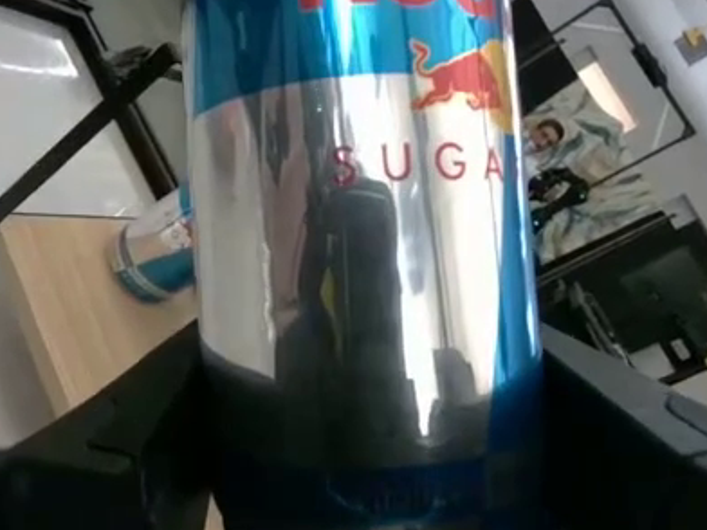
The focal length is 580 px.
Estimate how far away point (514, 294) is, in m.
0.079
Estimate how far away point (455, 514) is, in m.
0.073
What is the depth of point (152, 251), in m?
0.349
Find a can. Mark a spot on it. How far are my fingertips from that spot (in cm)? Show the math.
Where the fingertips would meet: at (367, 356), depth ≈ 10.9 cm
Can: at (358, 177), depth ≈ 7.4 cm
Forward = object depth - fingertip depth = 7.4 - 10.9 = -3.5 cm
Right of the fingertips ≈ -0.5 cm
Down from the fingertips ≈ -2.9 cm
Straight-line distance = sqrt(forward^2 + right^2 + down^2) = sqrt((-3.5)^2 + (-0.5)^2 + (-2.9)^2) = 4.6 cm
